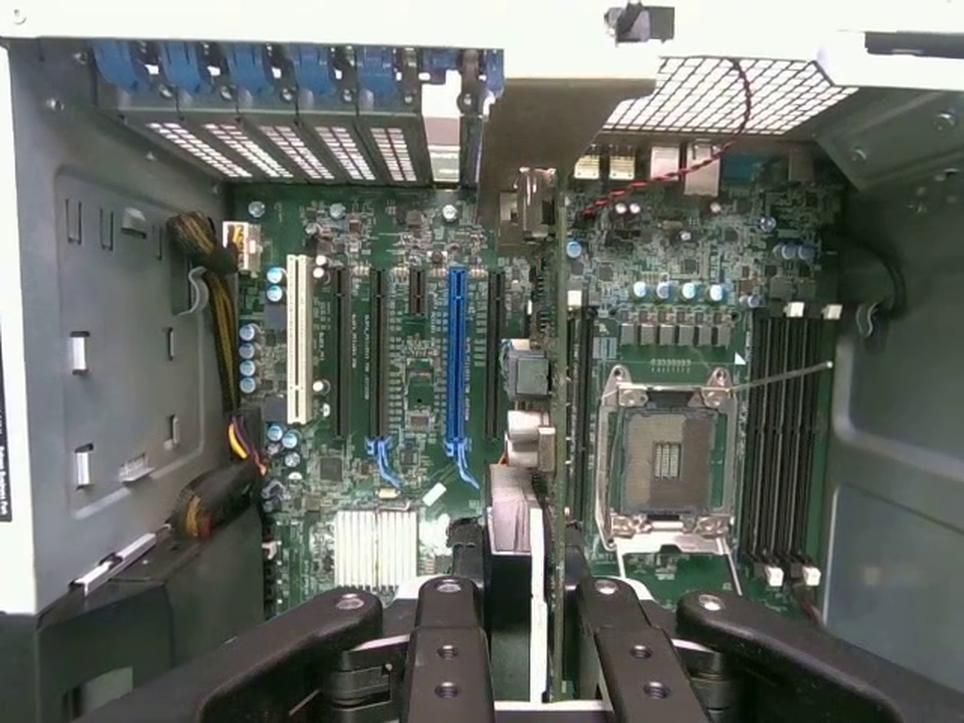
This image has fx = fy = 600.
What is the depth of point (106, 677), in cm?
19.1
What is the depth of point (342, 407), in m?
0.314
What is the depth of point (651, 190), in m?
0.310
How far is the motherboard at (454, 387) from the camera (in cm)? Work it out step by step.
Actual span ≈ 31.6 cm
Opposite edges: (241, 387), (828, 388)
Apparent span = √((828 − 241)² + (388 − 387)²) = 587 px
Depth = focal length × actual span / apparent span = 600 × 31.6 / 587 = 32.3 cm
